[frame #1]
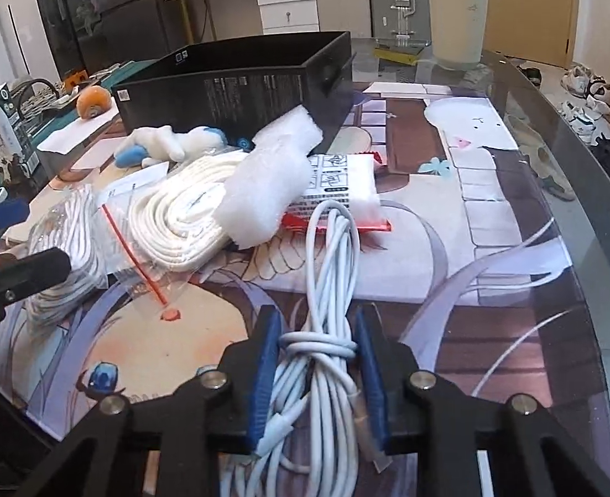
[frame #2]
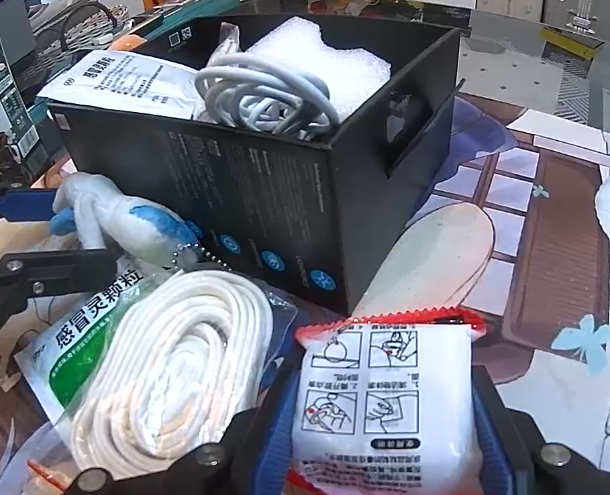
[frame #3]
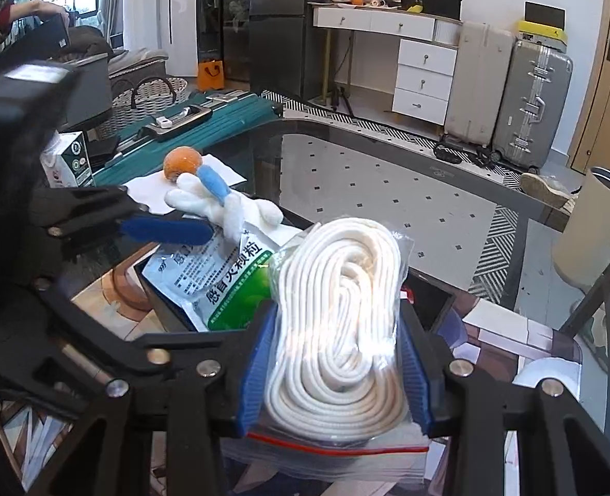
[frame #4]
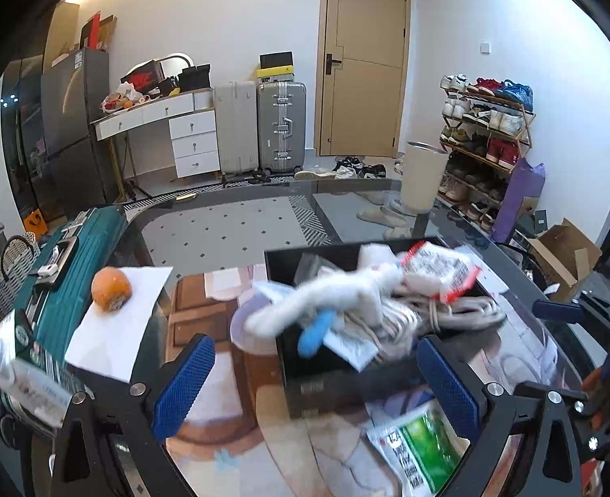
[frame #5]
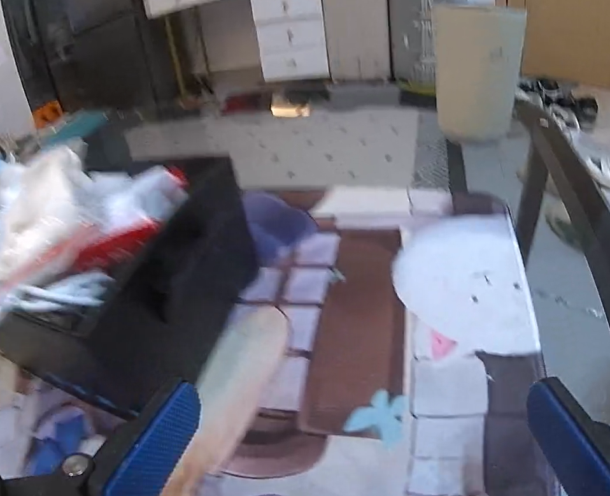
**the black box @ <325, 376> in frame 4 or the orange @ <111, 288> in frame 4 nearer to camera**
the black box

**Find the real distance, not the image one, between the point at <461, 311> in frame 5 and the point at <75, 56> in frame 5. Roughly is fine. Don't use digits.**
two hundred eighty-nine centimetres

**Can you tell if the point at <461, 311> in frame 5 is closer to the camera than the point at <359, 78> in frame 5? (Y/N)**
Y

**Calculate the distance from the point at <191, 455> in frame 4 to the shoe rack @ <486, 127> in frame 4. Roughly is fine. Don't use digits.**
one hundred seventy-eight centimetres

